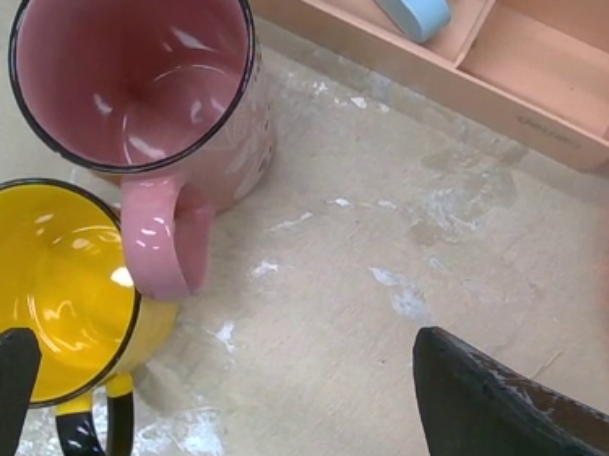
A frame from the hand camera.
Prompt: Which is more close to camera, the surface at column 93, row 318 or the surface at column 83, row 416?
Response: surface at column 83, row 416

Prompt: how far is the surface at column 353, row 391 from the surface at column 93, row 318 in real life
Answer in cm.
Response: 13.4

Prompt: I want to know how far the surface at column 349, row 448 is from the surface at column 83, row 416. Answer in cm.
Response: 13.3

